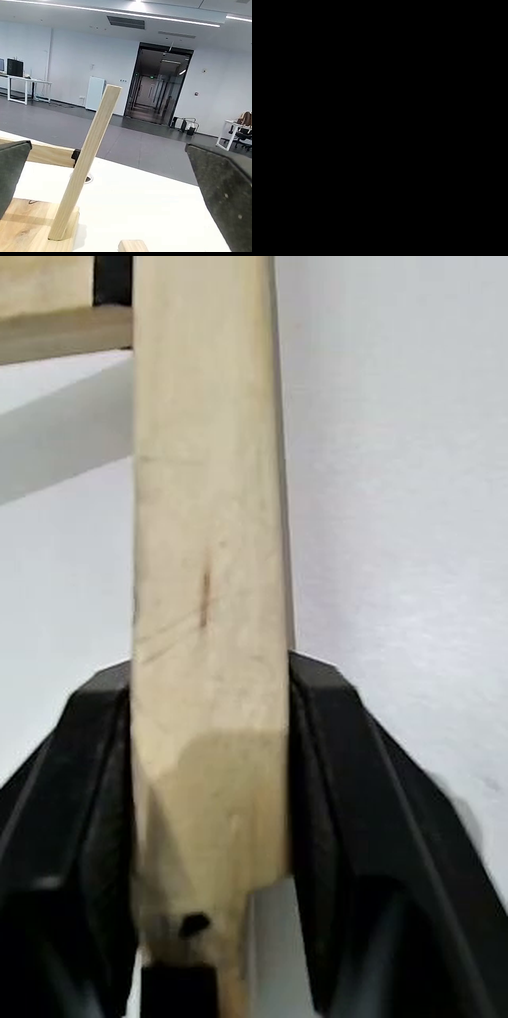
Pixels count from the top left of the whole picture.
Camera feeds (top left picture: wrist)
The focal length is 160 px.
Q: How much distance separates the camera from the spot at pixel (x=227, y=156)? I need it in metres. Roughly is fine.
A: 0.07 metres
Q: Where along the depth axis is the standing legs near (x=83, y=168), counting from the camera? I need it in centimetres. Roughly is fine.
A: 19 centimetres
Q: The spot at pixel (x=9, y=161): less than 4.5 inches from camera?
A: yes
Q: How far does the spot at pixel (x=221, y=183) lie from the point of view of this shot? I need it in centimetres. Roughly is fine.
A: 7 centimetres
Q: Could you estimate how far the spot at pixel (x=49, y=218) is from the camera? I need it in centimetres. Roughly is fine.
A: 22 centimetres
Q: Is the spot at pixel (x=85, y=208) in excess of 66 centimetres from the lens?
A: no
